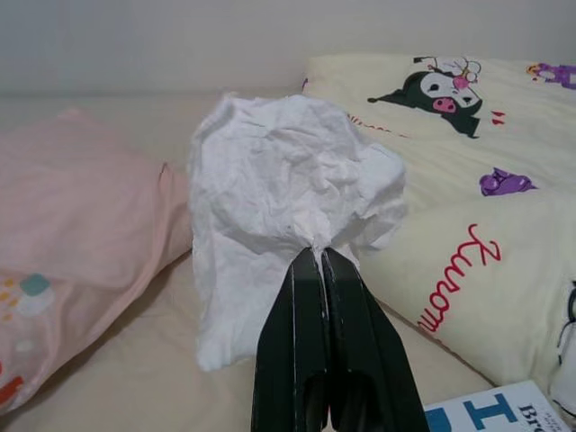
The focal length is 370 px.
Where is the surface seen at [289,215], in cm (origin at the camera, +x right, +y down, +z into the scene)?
(-0.1, 0.0, 12.2)

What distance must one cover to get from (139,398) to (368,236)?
373 millimetres

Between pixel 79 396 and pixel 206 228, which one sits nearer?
pixel 206 228

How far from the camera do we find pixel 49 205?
432 millimetres

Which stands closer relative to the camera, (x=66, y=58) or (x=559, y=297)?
(x=559, y=297)

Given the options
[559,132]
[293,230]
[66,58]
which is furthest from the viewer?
[66,58]

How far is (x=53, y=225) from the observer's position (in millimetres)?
418

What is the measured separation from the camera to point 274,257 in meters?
0.13

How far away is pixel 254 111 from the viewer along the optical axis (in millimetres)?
135

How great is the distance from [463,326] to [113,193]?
44.4 centimetres

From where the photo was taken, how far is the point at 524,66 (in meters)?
0.79

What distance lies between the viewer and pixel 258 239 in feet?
0.41

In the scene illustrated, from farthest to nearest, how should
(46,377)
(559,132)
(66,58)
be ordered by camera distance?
(66,58) > (559,132) > (46,377)

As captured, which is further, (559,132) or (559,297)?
(559,132)

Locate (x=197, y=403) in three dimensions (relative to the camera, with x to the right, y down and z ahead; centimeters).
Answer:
(-10.0, 20.1, 38.5)

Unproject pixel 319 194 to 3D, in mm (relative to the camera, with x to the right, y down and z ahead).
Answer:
(9, -7, 125)

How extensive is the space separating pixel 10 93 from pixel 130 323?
0.78m

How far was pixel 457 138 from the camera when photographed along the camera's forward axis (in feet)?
2.11

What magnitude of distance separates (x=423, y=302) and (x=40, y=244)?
17.02 inches

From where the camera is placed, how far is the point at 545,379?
35.8cm

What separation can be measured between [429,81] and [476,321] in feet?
1.81

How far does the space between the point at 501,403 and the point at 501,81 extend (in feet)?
2.13

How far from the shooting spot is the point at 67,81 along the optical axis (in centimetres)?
86.4
